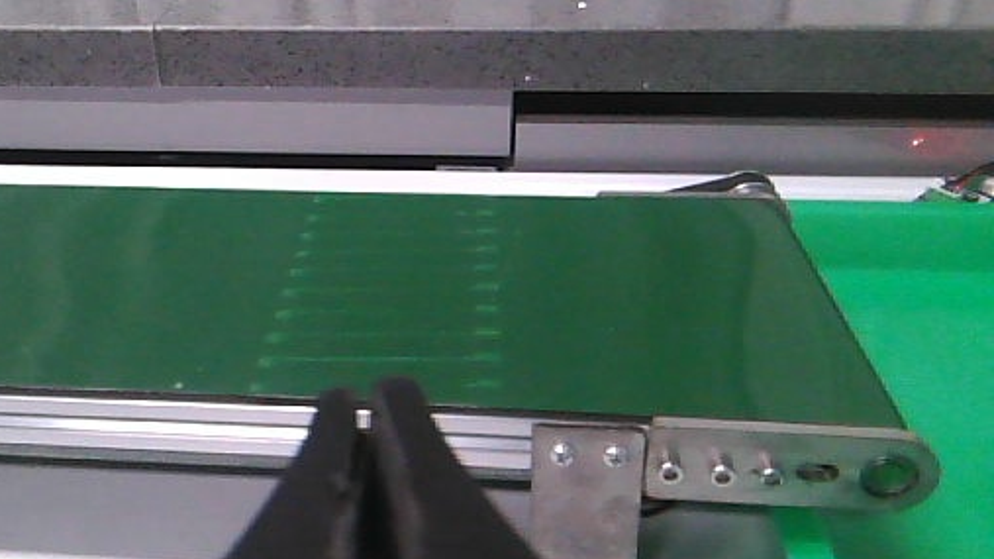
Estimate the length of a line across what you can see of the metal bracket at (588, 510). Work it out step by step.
Actual span: about 3.2 cm
Endpoints: (532, 510), (640, 510)
Apparent span = 640 - 532 = 108 px
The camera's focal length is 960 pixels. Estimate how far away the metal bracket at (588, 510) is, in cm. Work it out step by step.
Distance = focal length * actual span / apparent span = 960 * 3.2 / 108 = 28.4 cm
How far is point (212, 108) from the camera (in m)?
0.612
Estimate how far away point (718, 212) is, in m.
0.399
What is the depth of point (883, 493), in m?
0.279
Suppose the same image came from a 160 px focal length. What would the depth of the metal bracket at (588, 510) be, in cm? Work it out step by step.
Distance = focal length * actual span / apparent span = 160 * 3.2 / 108 = 4.7 cm
